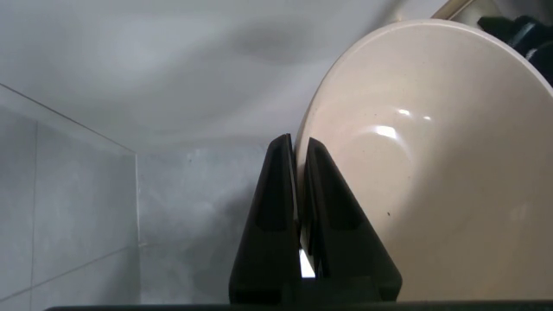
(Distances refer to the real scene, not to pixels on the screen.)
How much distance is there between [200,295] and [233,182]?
30.2 cm

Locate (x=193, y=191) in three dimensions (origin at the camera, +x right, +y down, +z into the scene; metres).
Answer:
(-0.215, 0.085, 0.748)

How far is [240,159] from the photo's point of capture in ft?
2.56

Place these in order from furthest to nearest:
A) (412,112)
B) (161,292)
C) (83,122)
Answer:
(161,292) > (83,122) > (412,112)

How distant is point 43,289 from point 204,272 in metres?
0.41

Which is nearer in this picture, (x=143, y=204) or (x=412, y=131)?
(x=412, y=131)

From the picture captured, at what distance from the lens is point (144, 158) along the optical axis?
2.408 feet

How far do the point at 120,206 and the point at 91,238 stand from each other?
14.3 centimetres

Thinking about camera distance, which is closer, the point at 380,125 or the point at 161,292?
the point at 380,125

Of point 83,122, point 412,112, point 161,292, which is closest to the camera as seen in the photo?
point 412,112

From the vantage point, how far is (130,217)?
661mm

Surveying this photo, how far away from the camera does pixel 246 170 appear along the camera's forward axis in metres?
0.78

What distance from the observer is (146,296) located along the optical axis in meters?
0.70

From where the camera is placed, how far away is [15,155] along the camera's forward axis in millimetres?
322

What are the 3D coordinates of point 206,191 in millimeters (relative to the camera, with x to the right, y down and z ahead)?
(-185, 85, 754)

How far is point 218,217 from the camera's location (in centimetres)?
75.3

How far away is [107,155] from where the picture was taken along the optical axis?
22.11 inches

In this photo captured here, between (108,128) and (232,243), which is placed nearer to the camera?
(108,128)

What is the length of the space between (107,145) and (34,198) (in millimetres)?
193

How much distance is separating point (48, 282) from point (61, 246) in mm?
49

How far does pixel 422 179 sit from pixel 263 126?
397 millimetres

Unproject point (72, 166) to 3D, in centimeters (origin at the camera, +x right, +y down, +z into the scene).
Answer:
(-31.5, 1.1, 43.3)

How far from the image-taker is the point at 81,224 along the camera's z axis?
17.77 inches
